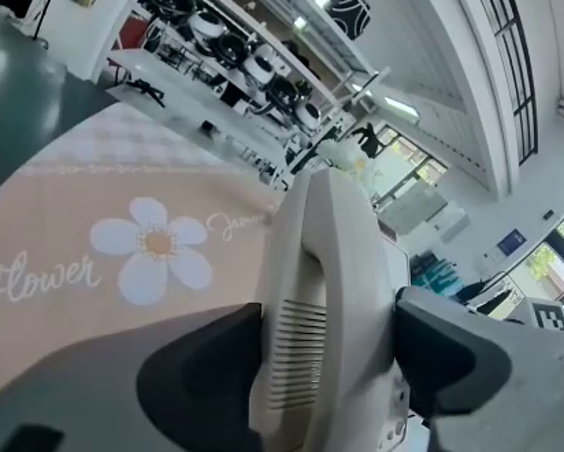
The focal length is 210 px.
Prompt: In terms of distance to the camera, which is greater: pixel (475, 49) or pixel (397, 206)?
Response: Pixel (397, 206)

Prompt: Distance from camera to pixel (426, 122): does it exceed 200 cm? Answer yes or no.
Response: Yes

Prompt: What margin of depth does pixel (414, 140) have over pixel (193, 273)?
Response: Approximately 392 cm

Prompt: Where along the depth axis is pixel (494, 229), counting from the camera?
Response: Approximately 234 cm

Prompt: Range to pixel (486, 192)?
Response: Approximately 258 cm

Prompt: Measure pixel (426, 122) to pixel (193, 273), straight line.
Response: Approximately 509 cm

